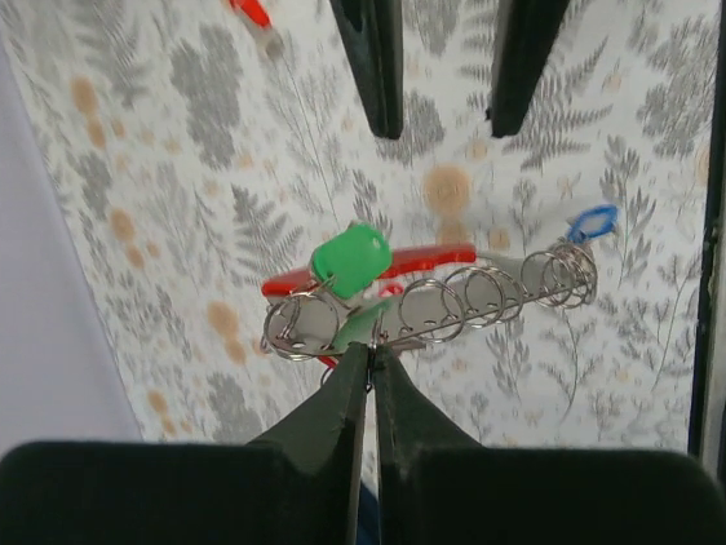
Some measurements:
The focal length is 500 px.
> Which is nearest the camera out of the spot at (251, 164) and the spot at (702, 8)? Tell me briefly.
The spot at (702, 8), by the look of it.
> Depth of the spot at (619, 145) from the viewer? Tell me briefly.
13.3 inches from the camera.
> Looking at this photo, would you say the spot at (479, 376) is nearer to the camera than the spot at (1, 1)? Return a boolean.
True
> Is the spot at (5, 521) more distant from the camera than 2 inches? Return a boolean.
False
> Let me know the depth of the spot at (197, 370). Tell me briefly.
Around 25.2 inches.
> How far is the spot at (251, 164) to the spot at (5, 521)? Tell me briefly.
About 18.9 inches.
